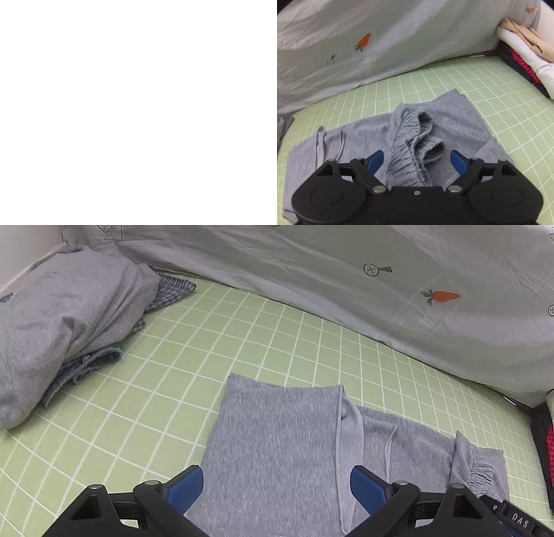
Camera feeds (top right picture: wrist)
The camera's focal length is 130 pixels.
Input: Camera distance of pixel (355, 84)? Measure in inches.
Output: approximately 16.1 inches
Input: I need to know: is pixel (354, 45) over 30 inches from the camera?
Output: no
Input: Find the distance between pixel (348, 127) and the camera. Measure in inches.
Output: approximately 10.9 inches
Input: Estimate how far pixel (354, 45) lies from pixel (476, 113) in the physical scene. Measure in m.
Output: approximately 0.387 metres
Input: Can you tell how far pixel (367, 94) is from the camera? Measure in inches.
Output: approximately 14.6 inches
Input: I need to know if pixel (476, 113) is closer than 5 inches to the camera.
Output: no
